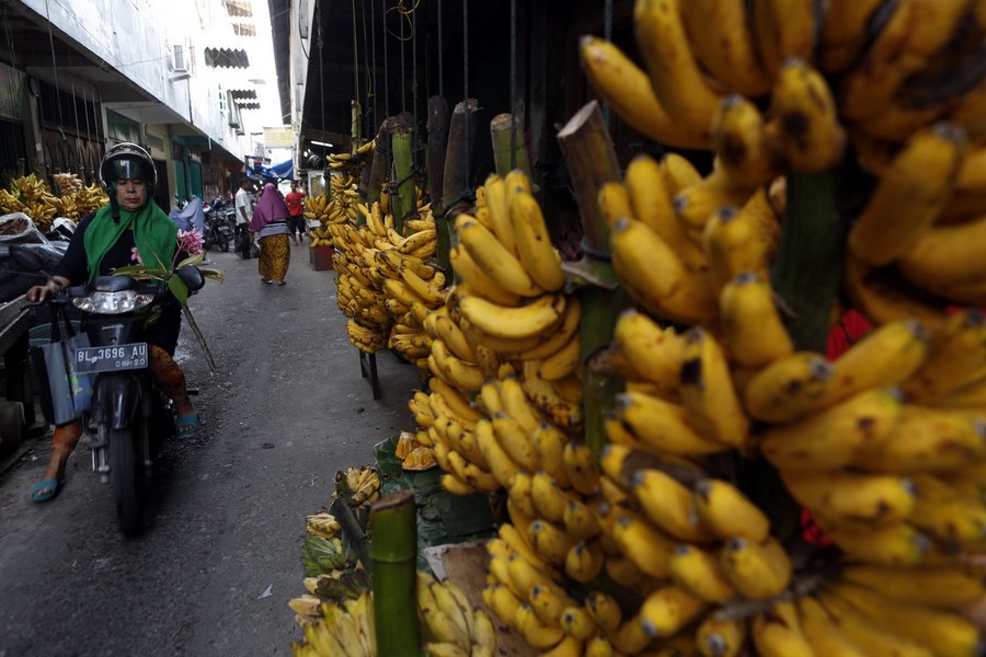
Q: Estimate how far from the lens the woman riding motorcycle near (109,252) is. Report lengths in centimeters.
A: 330.2 cm
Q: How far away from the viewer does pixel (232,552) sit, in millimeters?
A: 3004 mm
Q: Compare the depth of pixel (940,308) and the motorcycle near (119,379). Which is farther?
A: the motorcycle near (119,379)
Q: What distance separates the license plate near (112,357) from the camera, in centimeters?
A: 302.1 cm
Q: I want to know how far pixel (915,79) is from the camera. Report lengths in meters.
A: 1.028 m
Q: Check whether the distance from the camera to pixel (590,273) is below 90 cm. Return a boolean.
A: false
